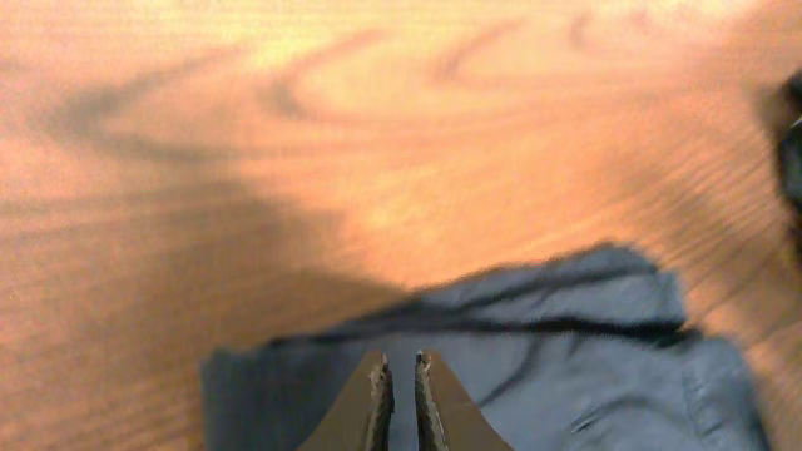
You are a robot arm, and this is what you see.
up or down in the picture so the gripper points at the garment located at x=583, y=371
Reply in plain English. Go down to aim at the garment located at x=583, y=371.
Relative to the gripper, how far over to the left or right is the garment located at x=583, y=371 in cm? No need to be exact. Reply in plain English. 9 centimeters to the right to line up with the garment located at x=583, y=371.
